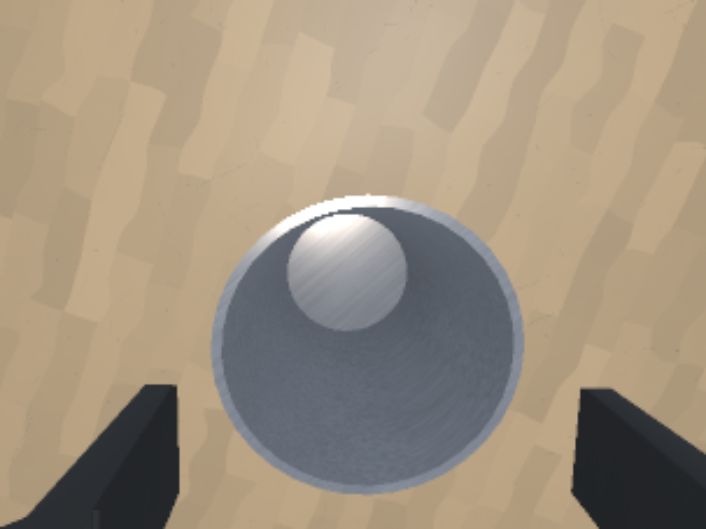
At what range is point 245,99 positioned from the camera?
229 mm

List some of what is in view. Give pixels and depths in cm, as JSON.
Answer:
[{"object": "cup", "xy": [366, 346], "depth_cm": 23.5}]

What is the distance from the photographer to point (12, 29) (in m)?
0.215

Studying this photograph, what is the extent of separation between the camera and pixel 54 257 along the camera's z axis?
0.237 m

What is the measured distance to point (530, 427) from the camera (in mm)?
273

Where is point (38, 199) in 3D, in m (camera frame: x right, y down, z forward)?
(-0.146, -0.030, 0.231)

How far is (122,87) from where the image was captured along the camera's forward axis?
22.4 cm

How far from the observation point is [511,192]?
9.71 inches

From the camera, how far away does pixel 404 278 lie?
9.74 inches

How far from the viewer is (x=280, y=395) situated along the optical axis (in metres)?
0.179

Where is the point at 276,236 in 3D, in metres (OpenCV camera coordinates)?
(-0.021, -0.008, 0.140)
